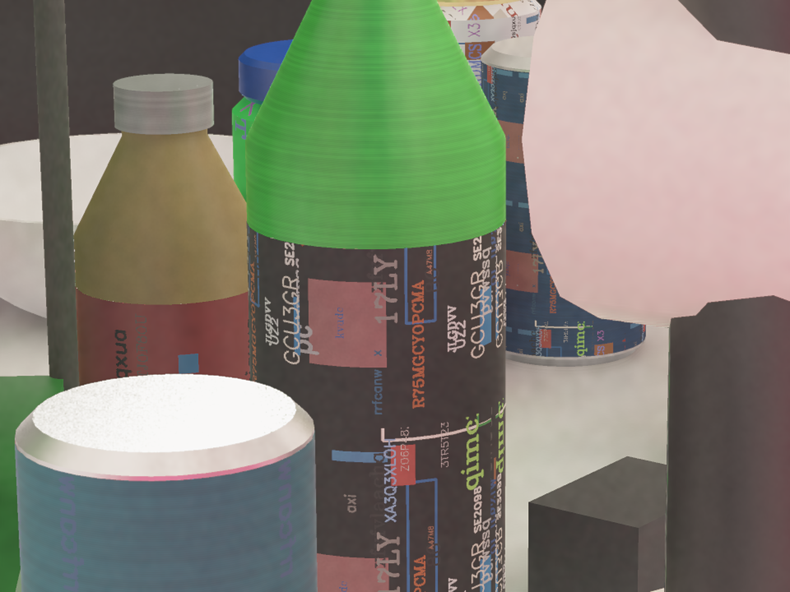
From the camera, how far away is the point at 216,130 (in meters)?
1.443

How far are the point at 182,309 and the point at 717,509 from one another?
0.223 metres

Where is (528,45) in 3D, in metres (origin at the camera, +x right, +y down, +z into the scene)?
(0.052, -0.098, 1.067)

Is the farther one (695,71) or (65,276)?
(65,276)

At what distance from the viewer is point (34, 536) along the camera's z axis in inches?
23.19

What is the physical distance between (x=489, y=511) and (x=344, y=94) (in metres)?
0.122

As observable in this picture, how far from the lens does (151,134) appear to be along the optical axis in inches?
31.91

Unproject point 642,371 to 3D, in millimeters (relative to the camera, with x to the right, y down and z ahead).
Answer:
(96, 29, 1061)

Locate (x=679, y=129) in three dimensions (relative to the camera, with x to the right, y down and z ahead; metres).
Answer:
(0.064, -0.037, 0.611)

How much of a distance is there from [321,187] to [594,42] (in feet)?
0.348

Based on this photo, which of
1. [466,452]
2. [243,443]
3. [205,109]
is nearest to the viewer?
[243,443]

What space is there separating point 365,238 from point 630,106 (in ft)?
0.353

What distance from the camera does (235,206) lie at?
82.2cm

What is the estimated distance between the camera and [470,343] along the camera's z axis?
71.8cm

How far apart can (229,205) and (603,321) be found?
27.8cm

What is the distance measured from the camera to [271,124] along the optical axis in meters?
0.712

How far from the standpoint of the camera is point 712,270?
622 mm

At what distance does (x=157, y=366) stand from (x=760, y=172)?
0.266 m

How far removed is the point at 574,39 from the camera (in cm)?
62.4

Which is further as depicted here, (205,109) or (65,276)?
(65,276)

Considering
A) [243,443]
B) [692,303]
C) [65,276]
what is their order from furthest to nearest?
[65,276]
[692,303]
[243,443]

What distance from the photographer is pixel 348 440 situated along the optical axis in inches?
28.16
